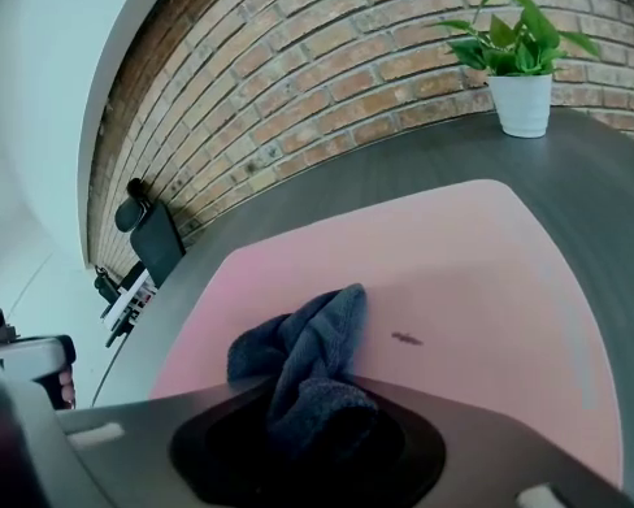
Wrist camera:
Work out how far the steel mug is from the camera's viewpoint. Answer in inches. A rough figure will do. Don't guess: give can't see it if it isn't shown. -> can't see it
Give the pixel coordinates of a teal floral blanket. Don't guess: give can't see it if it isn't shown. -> can't see it
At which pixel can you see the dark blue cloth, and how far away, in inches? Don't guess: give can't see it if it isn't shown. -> 312,343, 3 inches
